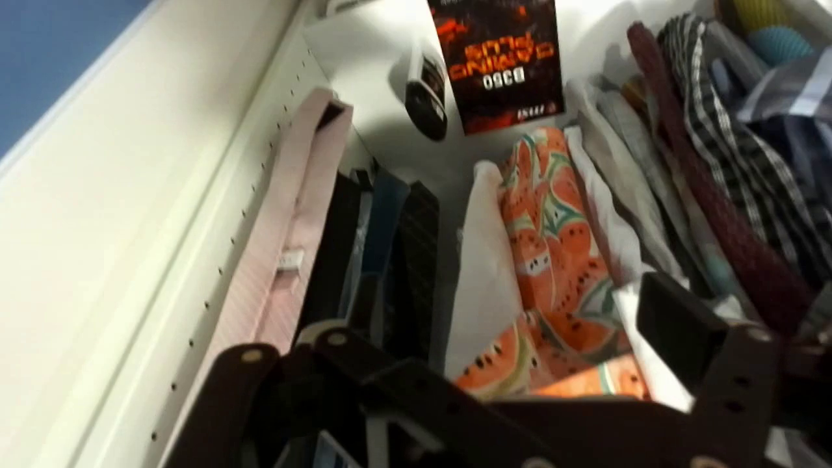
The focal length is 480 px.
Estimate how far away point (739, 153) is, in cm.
33.0
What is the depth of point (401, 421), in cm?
8.6
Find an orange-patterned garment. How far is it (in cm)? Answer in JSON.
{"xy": [547, 356], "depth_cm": 30.4}
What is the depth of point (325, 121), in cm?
43.8
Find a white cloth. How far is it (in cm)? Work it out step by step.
Pixel: (486, 301)
Endpoints: (460, 268), (515, 276)
Apparent size = √((515 − 460)² + (276 − 268)²) = 56 px
True size ≈ 5.1 cm
Distance from the camera = focal length × true size / apparent size = 480 × 5.1 / 56 = 43.7 cm
